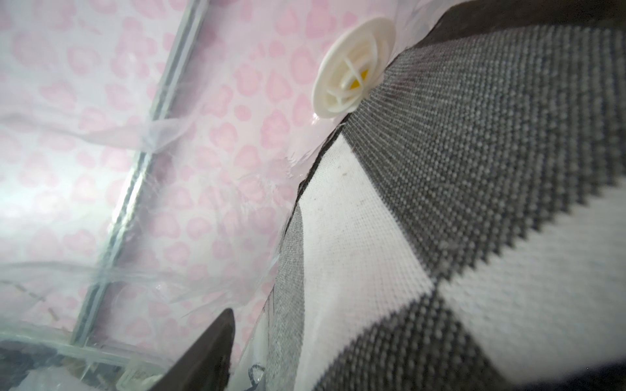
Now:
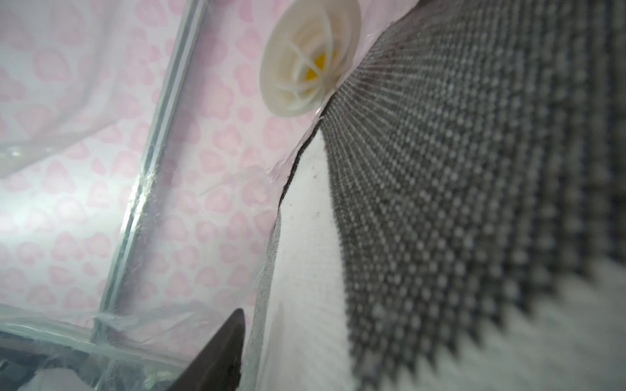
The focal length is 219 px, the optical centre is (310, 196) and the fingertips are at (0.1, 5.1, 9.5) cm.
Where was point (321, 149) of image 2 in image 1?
[347, 151]
